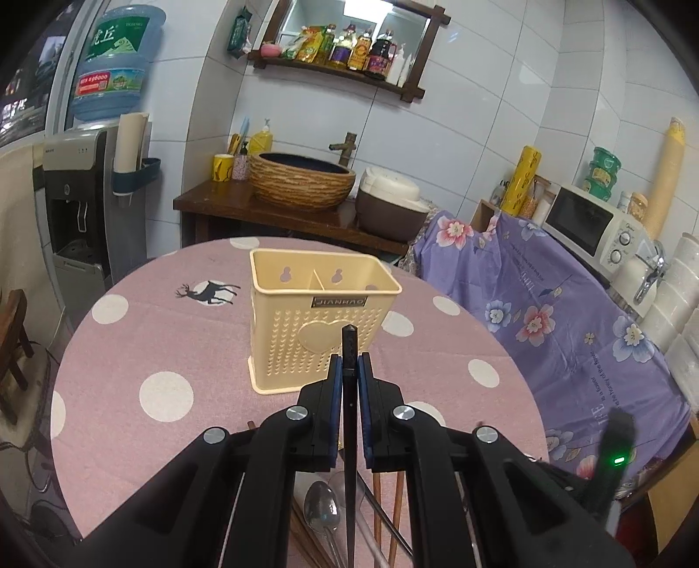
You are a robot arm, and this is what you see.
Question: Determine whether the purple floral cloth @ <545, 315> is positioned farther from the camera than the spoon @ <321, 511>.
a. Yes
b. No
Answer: a

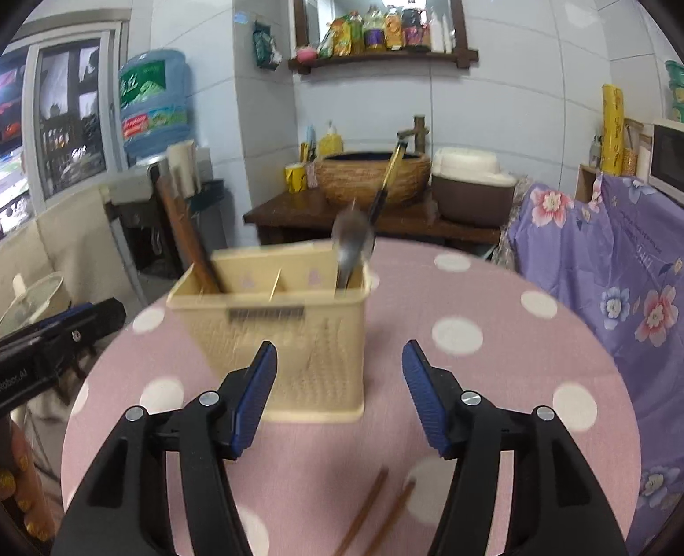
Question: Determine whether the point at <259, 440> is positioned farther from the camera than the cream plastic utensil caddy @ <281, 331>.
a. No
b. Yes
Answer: b

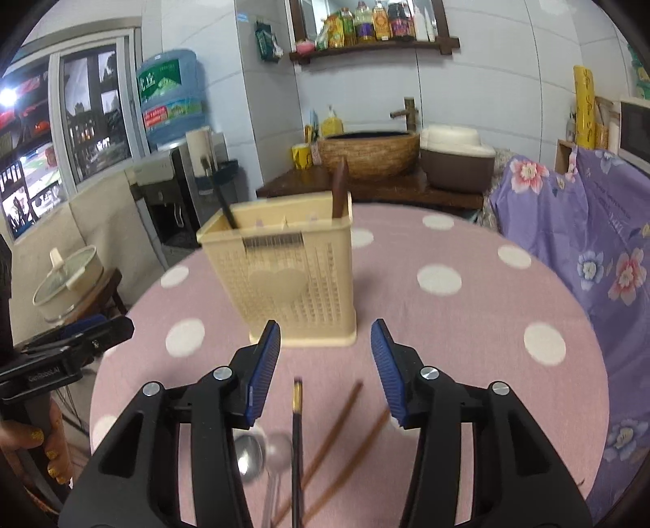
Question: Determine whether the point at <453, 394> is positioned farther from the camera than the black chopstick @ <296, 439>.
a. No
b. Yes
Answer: a

